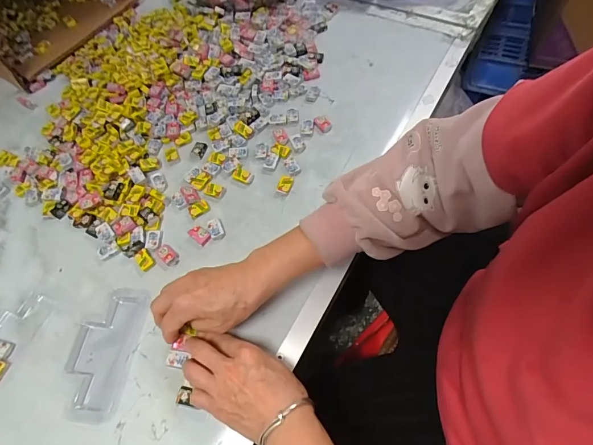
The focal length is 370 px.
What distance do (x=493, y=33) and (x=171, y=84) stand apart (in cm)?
83.6

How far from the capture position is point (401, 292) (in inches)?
20.70

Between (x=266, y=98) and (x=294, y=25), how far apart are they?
6.64 inches

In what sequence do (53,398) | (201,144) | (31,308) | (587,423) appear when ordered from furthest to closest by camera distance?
1. (201,144)
2. (31,308)
3. (53,398)
4. (587,423)

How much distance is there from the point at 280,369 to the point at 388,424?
0.533ft

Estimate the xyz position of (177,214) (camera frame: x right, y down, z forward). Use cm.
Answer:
(-15.9, -1.0, 49.1)

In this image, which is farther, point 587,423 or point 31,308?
point 31,308

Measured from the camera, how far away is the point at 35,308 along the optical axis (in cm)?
44.2

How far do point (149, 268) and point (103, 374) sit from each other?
12.5cm

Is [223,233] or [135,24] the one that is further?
[135,24]

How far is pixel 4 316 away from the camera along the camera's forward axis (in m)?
0.440

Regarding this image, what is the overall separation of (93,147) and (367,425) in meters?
0.515

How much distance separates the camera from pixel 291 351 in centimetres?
39.7

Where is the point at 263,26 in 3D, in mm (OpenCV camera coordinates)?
(-57, -334, 623)

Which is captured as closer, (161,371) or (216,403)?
(216,403)

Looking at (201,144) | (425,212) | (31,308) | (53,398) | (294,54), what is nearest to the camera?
(425,212)

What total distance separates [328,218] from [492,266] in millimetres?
148

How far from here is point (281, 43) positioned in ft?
1.993

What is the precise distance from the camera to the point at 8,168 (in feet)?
1.786

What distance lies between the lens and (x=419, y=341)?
1.671 ft

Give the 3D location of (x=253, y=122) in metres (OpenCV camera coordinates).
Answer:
(-0.064, -0.149, 0.543)

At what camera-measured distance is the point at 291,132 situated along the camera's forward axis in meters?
0.534

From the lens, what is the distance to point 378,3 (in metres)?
0.653
